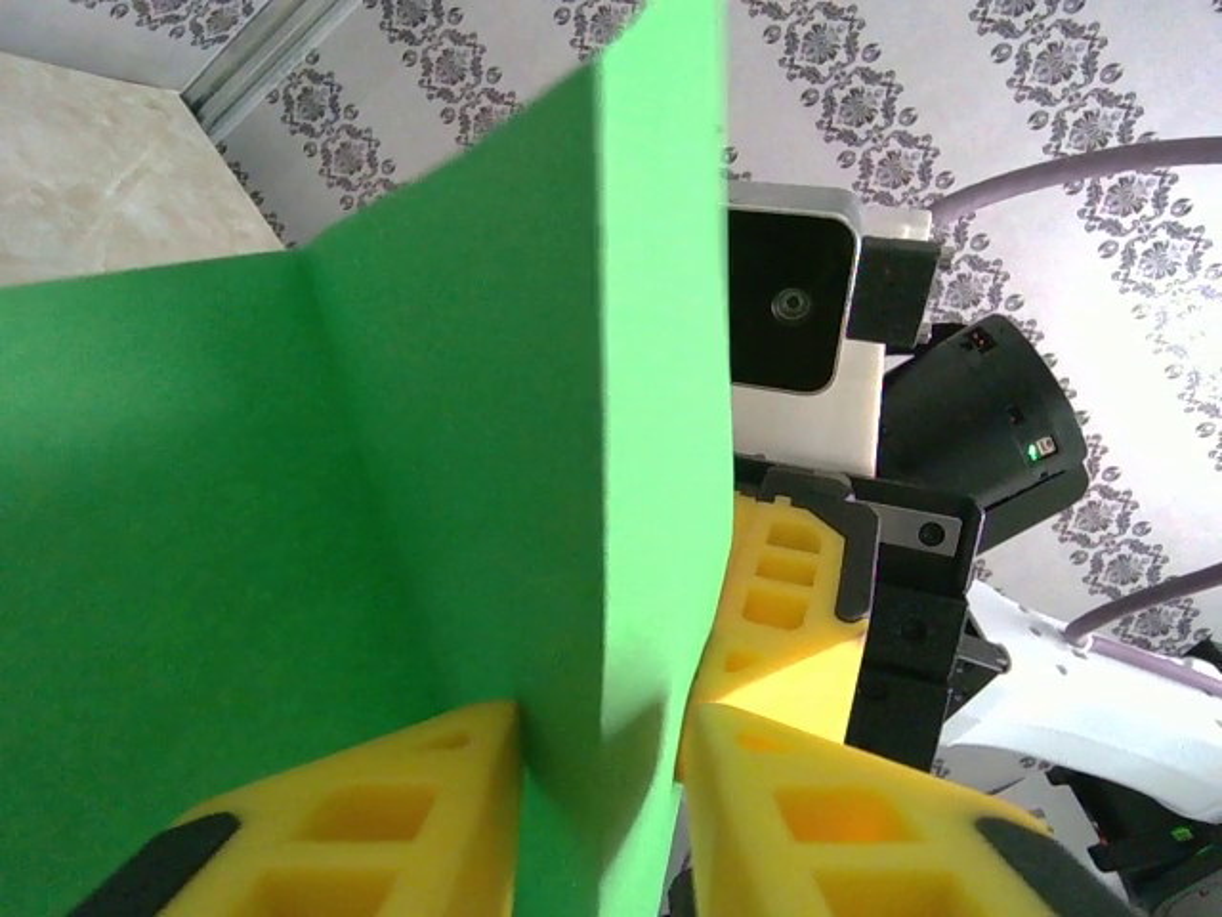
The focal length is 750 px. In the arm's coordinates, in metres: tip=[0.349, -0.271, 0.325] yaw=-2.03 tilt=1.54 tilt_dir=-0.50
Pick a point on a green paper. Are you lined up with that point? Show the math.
Green paper: at (319, 396)
Where the gripper would land, going straight down: (604, 739)
Offset right in the picture ≈ -0.049 m
Offset up in the picture ≈ 0.049 m
Picture right, in the arm's axes = (cos(yaw), sin(yaw)) = (cos(-2.03), sin(-2.03)) = (-0.443, -0.896)
Picture up, in the arm's axes = (-sin(yaw), cos(yaw)) = (0.896, -0.443)
Move = offset right × picture right + offset up × picture up = -0.049 × (-0.443, -0.896) + 0.049 × (0.896, -0.443) = (0.066, 0.022) m
Goal = tip + move = (0.349, -0.271) + (0.066, 0.022) = (0.415, -0.249) m
Distance to move = √(0.066² + 0.022²) = 0.070 m
Lined up (within 0.02 m)? 0.070 ≥ 0.02, so no
